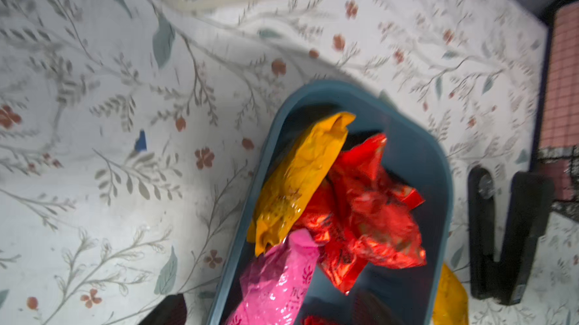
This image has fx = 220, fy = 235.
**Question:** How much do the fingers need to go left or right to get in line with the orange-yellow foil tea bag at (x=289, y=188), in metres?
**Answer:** right by 0.015 m

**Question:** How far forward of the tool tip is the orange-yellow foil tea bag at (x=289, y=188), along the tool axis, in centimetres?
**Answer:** around 6.2 cm

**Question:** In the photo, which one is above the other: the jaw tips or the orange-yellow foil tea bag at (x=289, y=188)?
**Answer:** the orange-yellow foil tea bag at (x=289, y=188)

